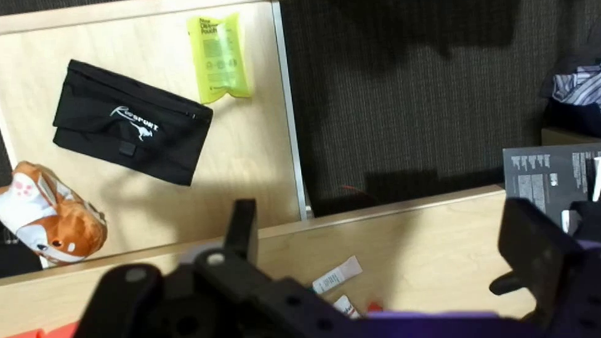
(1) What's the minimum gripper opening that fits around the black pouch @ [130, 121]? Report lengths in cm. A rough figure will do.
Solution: Best guess: 10 centimeters.
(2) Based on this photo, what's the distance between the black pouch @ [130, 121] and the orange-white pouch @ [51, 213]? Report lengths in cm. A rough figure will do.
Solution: Just about 14 centimeters.
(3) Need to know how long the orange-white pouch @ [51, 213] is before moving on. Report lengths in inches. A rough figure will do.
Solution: Somewhere around 5 inches.
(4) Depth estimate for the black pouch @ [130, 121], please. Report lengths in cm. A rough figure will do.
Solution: Approximately 53 centimeters.
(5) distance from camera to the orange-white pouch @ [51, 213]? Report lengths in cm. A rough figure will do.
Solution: Roughly 52 centimeters.
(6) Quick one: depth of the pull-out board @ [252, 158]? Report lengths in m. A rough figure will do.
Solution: The depth is 0.57 meters.
